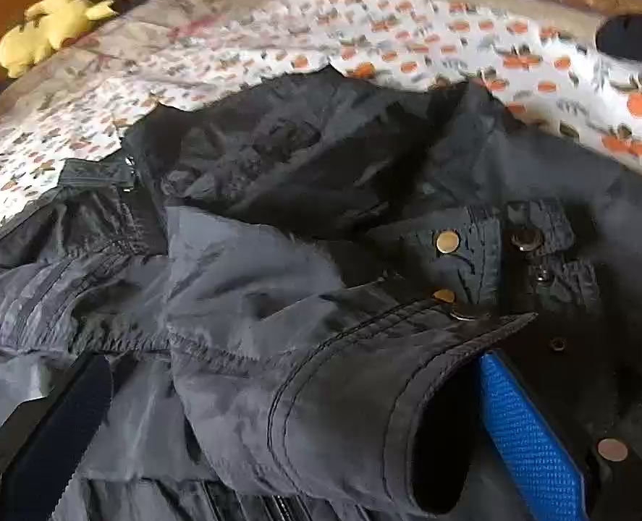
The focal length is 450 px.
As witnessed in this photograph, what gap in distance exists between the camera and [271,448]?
0.439 feet

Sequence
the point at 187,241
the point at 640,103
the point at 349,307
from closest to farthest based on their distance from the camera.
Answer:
1. the point at 349,307
2. the point at 187,241
3. the point at 640,103

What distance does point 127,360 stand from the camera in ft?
0.81

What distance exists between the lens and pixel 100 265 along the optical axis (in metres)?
0.32

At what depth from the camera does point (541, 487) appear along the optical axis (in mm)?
71

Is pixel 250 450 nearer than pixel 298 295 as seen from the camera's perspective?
Yes

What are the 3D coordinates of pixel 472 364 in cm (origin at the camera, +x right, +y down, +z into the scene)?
(4.0, 2.7, 11.0)

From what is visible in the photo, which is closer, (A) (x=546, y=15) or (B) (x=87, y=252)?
(B) (x=87, y=252)

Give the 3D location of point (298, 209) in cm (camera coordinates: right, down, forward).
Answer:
(-1.3, -3.0, 26.3)

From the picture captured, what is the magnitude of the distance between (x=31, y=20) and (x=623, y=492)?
1852 millimetres

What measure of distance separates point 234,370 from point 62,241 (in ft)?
1.04

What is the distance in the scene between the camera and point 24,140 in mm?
756

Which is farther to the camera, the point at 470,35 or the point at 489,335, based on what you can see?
the point at 470,35

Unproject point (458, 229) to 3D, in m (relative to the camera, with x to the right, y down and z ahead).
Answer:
(0.072, -0.016, 0.225)

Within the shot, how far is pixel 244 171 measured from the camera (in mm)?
340

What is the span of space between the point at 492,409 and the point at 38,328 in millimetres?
310

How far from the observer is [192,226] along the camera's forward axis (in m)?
0.24

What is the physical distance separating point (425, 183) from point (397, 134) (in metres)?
0.05

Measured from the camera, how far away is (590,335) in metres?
0.16

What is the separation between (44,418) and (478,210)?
0.718ft

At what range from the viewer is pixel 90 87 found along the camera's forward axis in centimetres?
90.9

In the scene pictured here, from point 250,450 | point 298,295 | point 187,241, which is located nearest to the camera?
point 250,450

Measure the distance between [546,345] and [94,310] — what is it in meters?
0.28
